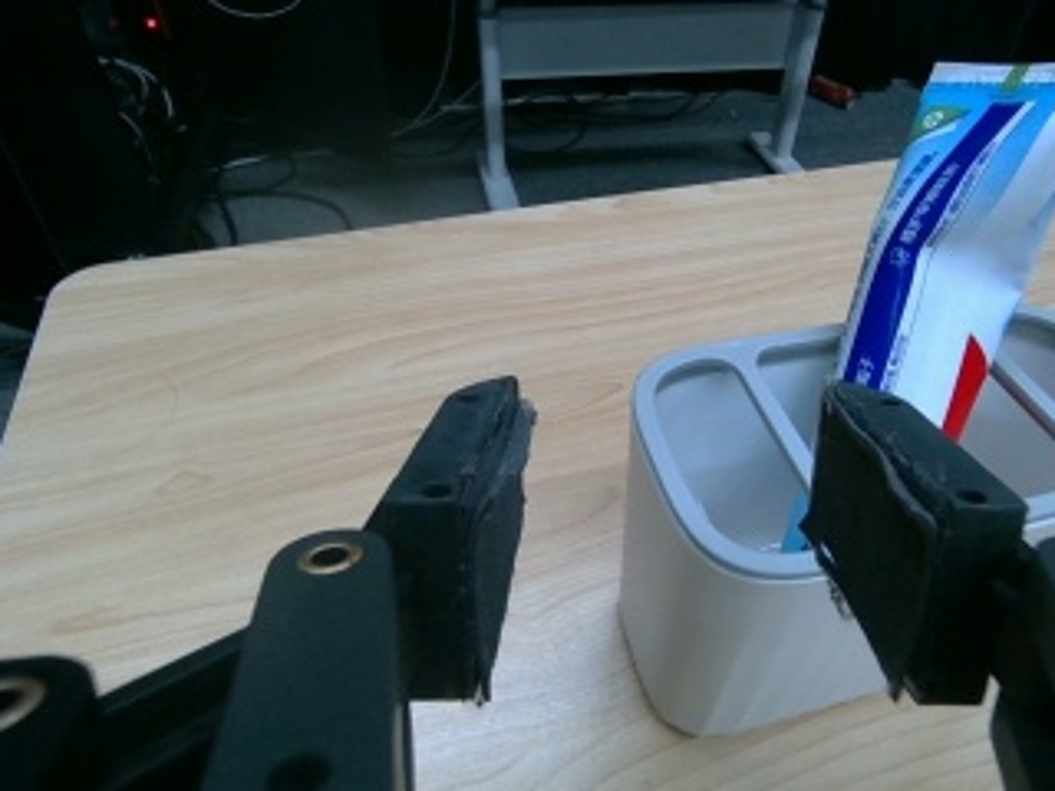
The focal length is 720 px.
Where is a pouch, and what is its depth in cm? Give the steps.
Location: (964, 232)
Edge pixels: (893, 178), (1040, 246)
Span in the image = sqrt((1040 - 893)**2 + (246 - 178)**2) = 162 px
Actual span ~ 4.3 cm
Depth = focal length * actual span / span in the image = 720 * 4.3 / 162 = 19.1 cm
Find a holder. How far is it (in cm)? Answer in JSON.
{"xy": [759, 627], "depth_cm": 17.6}
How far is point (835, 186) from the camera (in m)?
0.513
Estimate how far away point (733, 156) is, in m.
1.884
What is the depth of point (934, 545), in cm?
7.2
